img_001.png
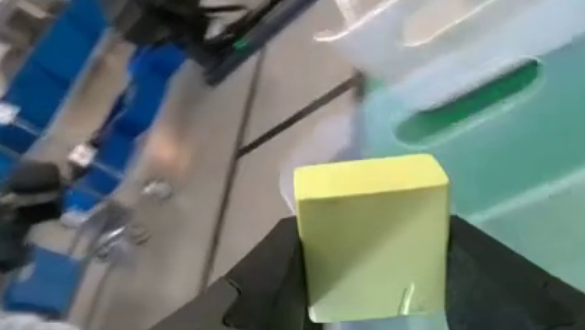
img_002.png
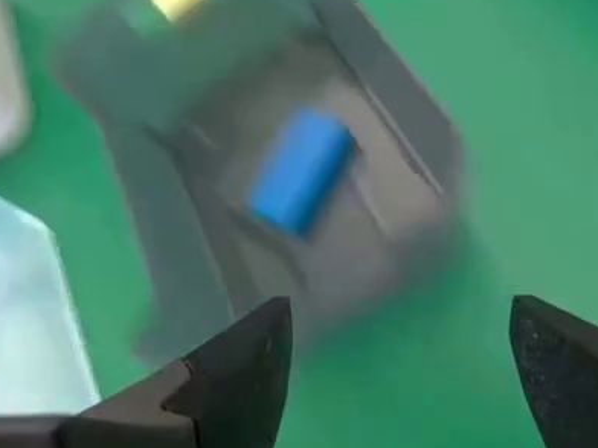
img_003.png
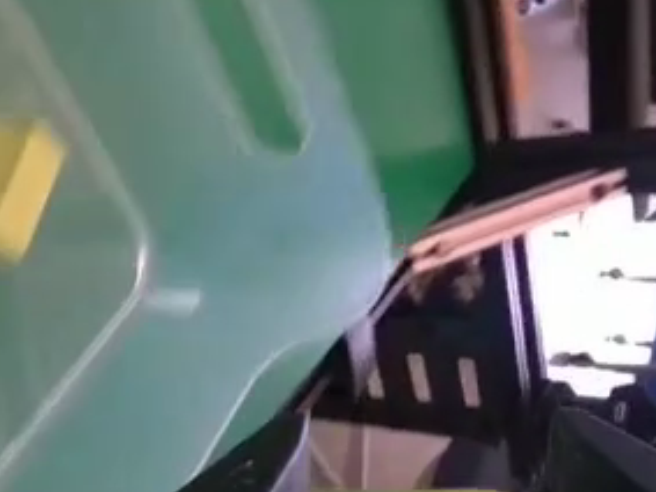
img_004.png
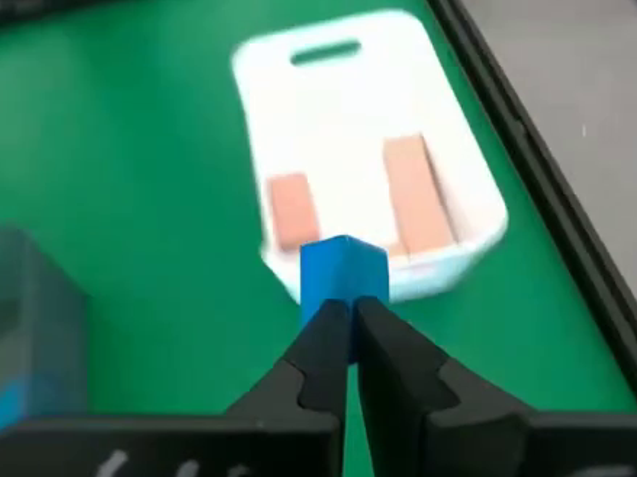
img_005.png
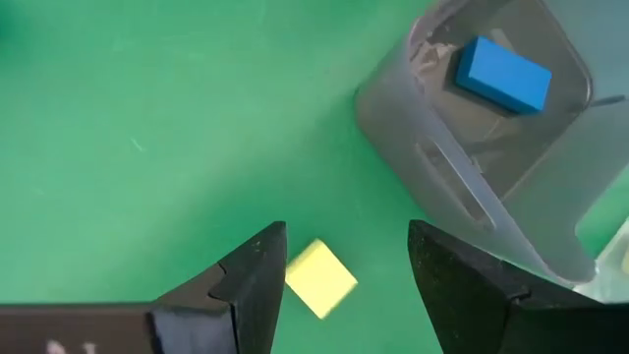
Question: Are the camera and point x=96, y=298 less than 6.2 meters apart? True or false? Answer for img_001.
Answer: true

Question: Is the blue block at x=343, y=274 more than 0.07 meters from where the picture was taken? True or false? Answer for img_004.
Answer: true

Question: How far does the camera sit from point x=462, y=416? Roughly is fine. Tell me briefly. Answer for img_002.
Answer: 0.2 meters.

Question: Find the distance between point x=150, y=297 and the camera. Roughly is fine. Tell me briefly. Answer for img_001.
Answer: 2.4 meters from the camera.

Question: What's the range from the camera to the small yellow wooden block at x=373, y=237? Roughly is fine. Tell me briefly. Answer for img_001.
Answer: Estimated at 0.1 meters.

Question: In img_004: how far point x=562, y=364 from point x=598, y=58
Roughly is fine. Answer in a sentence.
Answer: They're about 1.6 meters apart.

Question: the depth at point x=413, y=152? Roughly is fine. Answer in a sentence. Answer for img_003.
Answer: It's about 0.4 meters away.

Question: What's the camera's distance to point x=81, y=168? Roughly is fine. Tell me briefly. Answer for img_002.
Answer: Close to 0.3 meters.

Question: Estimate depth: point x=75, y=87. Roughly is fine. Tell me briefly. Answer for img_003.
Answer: 0.2 meters.

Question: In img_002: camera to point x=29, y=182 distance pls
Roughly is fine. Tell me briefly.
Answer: Depth: 0.4 meters.

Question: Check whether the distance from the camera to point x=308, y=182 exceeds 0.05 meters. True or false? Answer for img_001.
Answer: true

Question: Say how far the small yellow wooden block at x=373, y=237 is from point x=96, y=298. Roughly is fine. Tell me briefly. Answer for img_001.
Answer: About 3.0 meters.

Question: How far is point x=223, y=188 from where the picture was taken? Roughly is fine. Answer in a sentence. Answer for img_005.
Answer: I'd estimate 0.2 meters.

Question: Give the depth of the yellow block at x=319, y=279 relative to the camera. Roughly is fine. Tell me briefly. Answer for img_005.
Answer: Depth: 0.2 meters.

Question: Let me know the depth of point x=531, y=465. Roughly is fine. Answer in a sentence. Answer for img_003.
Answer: I'd say 0.6 meters.

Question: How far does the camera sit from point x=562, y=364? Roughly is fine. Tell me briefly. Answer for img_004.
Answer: Somewhere near 0.3 meters.

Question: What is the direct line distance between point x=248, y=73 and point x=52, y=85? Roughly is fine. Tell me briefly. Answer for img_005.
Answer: Roughly 0.1 meters in a straight line.

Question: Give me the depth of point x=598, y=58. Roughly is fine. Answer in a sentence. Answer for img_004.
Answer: It's 1.5 meters away.

